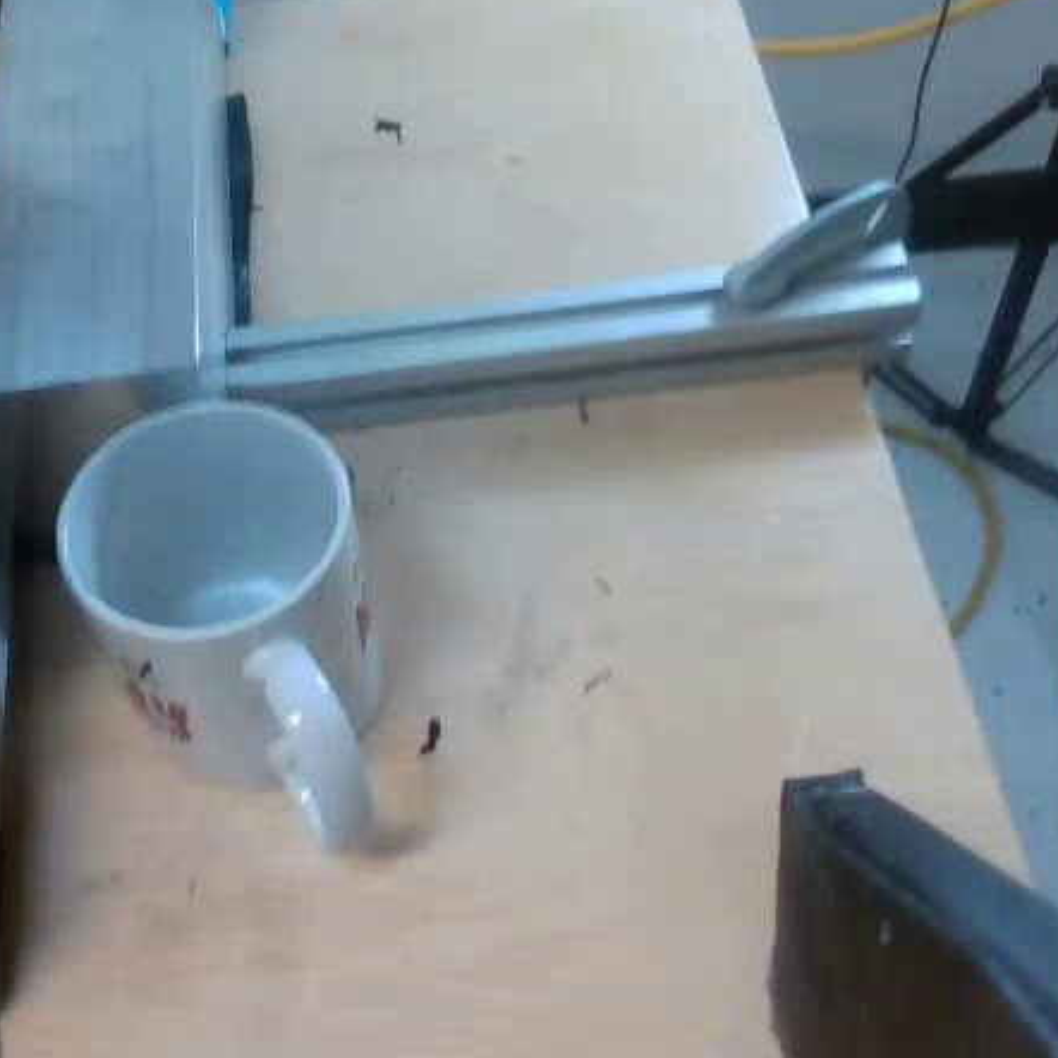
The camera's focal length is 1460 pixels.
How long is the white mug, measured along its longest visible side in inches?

4.6 inches end to end.

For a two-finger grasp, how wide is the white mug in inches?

roughly 3.0 inches

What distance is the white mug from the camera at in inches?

I'd say 18.1 inches.

